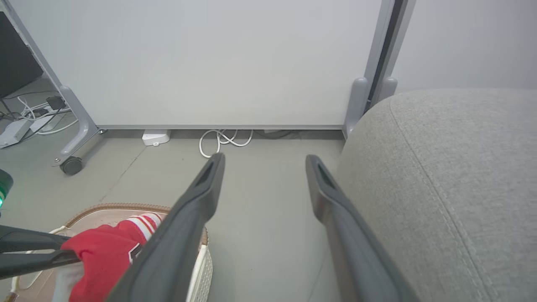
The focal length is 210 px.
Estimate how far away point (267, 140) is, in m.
0.764
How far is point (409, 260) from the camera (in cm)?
16.6
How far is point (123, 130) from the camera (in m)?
0.873
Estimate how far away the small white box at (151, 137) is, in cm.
77.0
